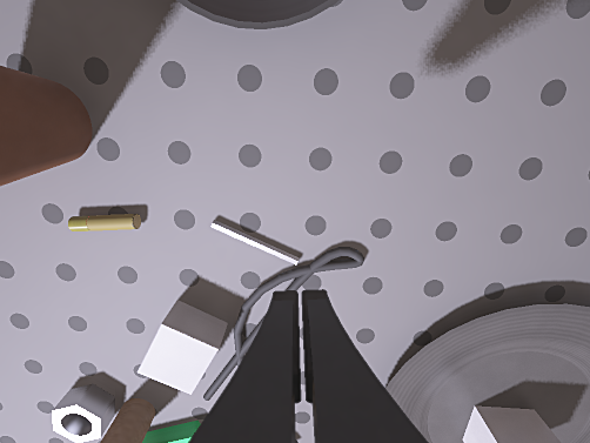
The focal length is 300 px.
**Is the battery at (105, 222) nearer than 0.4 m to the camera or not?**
Yes.

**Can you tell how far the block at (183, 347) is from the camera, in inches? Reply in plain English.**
The camera is separated from the block at (183, 347) by 8.2 in.

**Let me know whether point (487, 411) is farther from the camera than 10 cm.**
Yes.

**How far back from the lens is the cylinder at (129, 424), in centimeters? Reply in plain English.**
From the lens, the cylinder at (129, 424) is about 24.1 cm away.

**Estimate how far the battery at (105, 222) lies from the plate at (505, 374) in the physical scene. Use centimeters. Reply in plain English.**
The Euclidean distance from the plate at (505, 374) to the battery at (105, 222) measures 32.4 cm.

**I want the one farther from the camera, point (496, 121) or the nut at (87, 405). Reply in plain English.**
Of point (496, 121) and the nut at (87, 405), the camera is farther from the nut at (87, 405).

